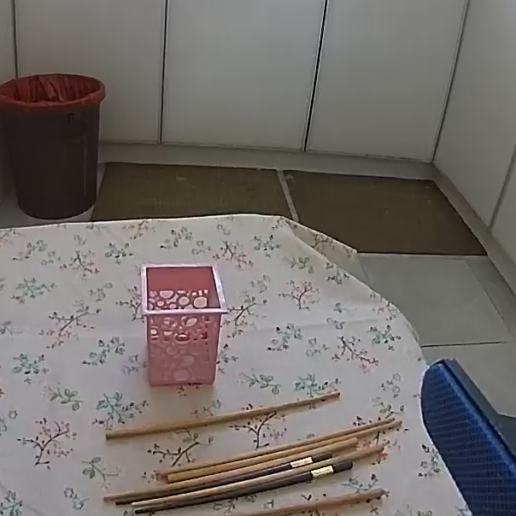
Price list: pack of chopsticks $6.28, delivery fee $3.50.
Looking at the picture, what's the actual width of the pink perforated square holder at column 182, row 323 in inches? 2.8 inches
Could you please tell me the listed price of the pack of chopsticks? $6.28
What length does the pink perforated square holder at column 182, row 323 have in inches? 4.9 inches
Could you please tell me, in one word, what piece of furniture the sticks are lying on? Table
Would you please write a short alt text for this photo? A pink holder and several thin sticks rest on a floral tablecloth, with a bin in the background.
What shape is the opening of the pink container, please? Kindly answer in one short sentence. The opening of the pink container is square.
